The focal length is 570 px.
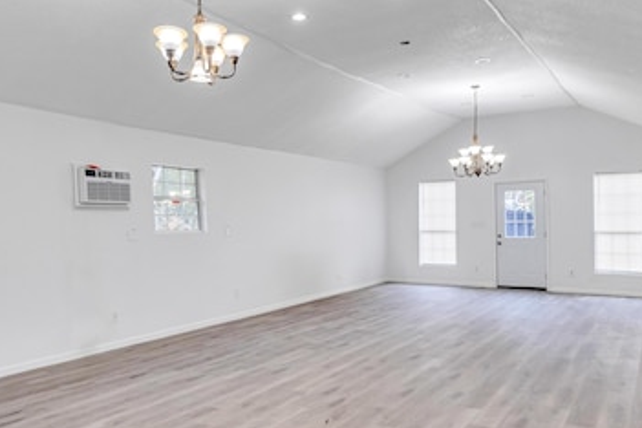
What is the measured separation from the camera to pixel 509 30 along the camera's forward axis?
17.9 ft

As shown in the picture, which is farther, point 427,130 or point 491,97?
point 427,130

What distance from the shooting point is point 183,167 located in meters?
7.11

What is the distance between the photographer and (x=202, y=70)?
346 cm

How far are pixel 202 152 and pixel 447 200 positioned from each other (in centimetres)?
554

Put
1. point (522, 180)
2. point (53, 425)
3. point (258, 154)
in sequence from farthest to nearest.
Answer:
point (522, 180) → point (258, 154) → point (53, 425)

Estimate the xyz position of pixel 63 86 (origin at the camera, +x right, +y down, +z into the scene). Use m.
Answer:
(-2.36, -1.16, 5.25)

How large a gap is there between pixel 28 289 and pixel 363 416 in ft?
11.2

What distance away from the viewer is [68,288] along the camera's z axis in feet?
18.6

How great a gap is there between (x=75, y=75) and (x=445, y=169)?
24.6ft

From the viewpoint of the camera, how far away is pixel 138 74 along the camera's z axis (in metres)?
5.47

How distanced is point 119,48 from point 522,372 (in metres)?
4.48

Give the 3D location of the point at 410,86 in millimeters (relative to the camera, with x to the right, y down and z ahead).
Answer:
(1215, -1723, 7850)

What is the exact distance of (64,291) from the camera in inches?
222

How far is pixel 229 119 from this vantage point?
711 cm

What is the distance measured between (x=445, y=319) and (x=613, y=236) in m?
3.96

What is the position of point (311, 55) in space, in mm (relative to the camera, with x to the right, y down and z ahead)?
(-100, -1688, 6169)

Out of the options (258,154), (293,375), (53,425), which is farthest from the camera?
(258,154)

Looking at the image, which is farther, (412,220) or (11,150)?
(412,220)

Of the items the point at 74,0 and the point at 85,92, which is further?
the point at 85,92

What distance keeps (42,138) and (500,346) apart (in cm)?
501

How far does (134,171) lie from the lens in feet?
21.1

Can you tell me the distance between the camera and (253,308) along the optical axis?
8220 mm
